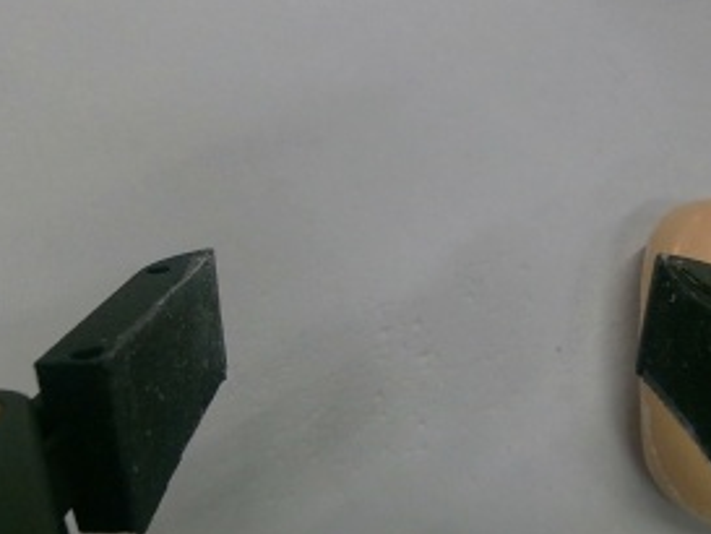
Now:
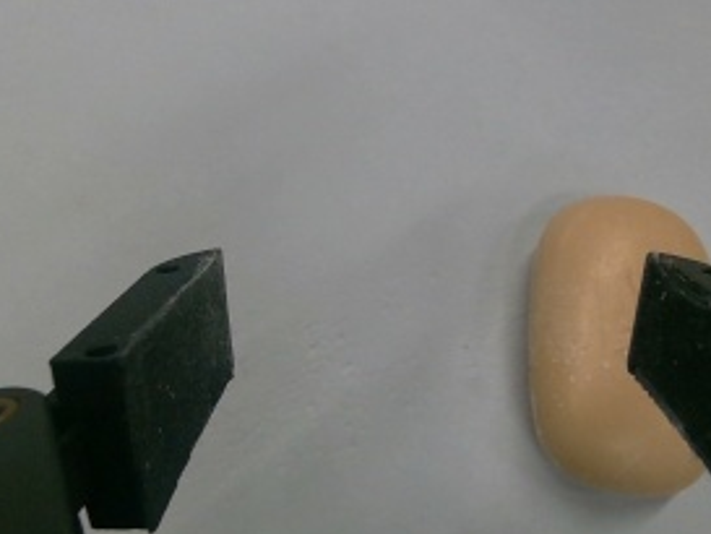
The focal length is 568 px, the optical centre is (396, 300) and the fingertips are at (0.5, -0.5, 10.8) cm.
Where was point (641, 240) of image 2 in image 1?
out of view
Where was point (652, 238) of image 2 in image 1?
out of view
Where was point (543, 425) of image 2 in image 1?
[656, 444]
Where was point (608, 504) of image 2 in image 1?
out of view
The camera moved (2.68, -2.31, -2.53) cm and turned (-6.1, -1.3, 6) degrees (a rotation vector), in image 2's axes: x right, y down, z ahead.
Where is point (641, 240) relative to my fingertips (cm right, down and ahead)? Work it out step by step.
Same point in image 1: out of view, so can't triangulate
Depth ≈ 17.6 cm
Right of the camera = (x − centre x) × depth / focal length = (641 − 396) × 17.6 / 568 = 7.6 cm
Down from the camera = (y − centre y) × depth / focal length = (240 − 300) × 17.6 / 568 = -1.9 cm
Offset = (right, down, depth) − fingertips = (7.6, -1.9, 17.6) − (0.5, -0.5, 10.8) = (7.1, -1.4, 6.8) cm
Between the fingers? no
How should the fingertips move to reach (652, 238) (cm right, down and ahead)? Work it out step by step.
Same point in image 1: out of view, so can't triangulate
Depth ≈ 17.6 cm
Right of the camera = (x − centre x) × depth / focal length = (652 − 396) × 17.6 / 568 = 7.9 cm
Down from the camera = (y − centre y) × depth / focal length = (238 − 300) × 17.6 / 568 = -1.9 cm
Offset = (right, down, depth) − fingertips = (7.9, -1.9, 17.6) − (0.5, -0.5, 10.8) = (7.4, -1.4, 6.8) cm
Between the fingers? no
